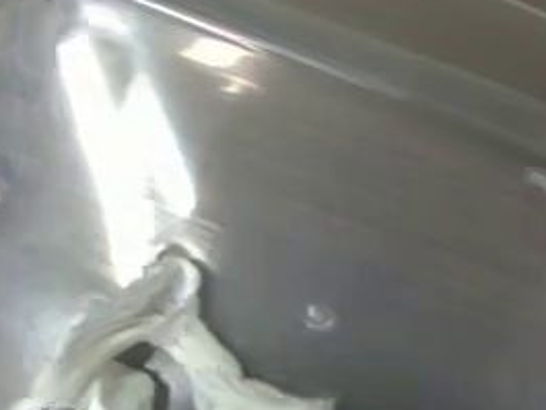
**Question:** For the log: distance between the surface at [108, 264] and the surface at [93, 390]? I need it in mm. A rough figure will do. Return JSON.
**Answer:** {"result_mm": 44}

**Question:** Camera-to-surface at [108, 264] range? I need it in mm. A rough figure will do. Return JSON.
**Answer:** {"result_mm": 240}

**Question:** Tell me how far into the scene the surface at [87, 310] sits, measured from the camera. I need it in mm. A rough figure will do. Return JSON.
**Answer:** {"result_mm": 238}

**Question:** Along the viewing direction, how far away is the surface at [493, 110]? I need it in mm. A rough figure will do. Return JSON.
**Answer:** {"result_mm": 225}

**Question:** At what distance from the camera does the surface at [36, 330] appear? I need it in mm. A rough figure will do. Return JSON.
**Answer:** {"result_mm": 242}

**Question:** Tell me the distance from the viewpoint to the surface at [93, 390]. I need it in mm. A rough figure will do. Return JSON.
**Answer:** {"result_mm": 213}

